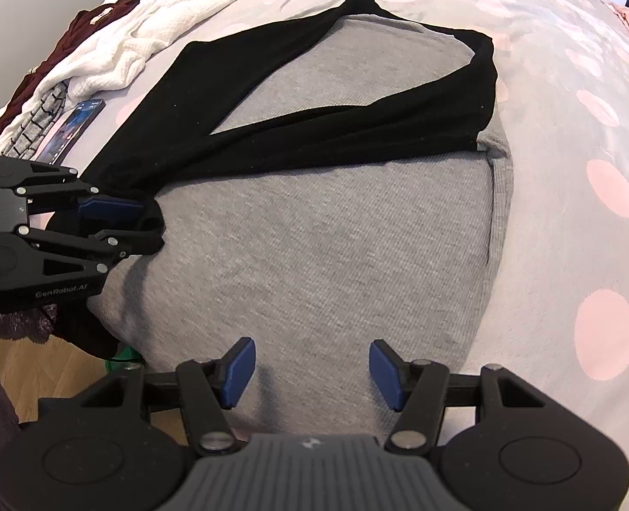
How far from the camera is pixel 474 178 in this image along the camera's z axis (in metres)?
0.23

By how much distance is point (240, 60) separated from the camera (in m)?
0.31

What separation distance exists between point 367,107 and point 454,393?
0.24 m

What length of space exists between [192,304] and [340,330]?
0.339 feet

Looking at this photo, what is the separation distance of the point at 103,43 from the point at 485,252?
0.58 metres

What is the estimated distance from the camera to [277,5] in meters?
0.40

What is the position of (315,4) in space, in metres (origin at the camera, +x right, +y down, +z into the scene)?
(0.001, -0.383, 0.393)

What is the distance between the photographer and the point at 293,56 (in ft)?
1.05

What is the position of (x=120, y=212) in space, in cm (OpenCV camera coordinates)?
(-15.2, -3.5, 22.4)

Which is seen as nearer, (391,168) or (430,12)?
(391,168)

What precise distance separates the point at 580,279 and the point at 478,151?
0.440ft

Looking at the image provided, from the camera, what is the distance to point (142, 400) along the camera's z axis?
0.220ft

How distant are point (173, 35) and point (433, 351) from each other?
1.700 feet

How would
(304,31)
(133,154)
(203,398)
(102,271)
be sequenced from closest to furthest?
(203,398), (102,271), (133,154), (304,31)

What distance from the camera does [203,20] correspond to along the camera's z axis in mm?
408

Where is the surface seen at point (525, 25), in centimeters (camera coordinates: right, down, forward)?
(35.1, -39.0, 36.0)

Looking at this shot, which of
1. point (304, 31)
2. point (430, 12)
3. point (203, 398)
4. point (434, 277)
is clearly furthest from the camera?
point (430, 12)

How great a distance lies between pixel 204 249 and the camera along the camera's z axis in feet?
0.77

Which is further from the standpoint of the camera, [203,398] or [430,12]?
[430,12]

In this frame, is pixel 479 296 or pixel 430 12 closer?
pixel 479 296

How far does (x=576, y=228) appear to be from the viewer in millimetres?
204

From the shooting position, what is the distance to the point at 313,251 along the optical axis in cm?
22.3

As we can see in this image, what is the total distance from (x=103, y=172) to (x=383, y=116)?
0.886 ft
